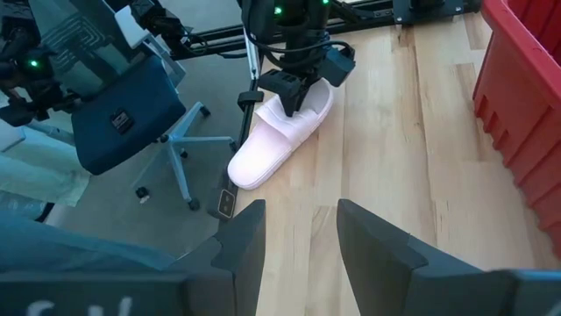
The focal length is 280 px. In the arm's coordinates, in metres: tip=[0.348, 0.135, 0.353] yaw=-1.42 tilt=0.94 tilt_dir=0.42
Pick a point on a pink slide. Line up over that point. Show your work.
Pink slide: at (281, 132)
Spot straight below the gripper: (372, 292)
Offset right in the image ~ -0.112 m
Offset up in the image ~ 0.262 m
Image right, in the arm's axes = (cos(yaw), sin(yaw)) = (cos(-1.42), sin(-1.42)) = (0.150, -0.989)
Image up, in the arm's axes = (-sin(yaw), cos(yaw)) = (0.989, 0.150)
Move = offset right * image right + offset up * image up = -0.112 * (0.150, -0.989) + 0.262 * (0.989, 0.150) = (0.242, 0.150) m
New position = tip + move = (0.348, 0.135) + (0.242, 0.150) = (0.590, 0.285) m
Distance to move = sqrt(0.242**2 + 0.150**2) = 0.285 m
Lined up to begin with (within 0.02 m)? 0.285 >= 0.02, so no
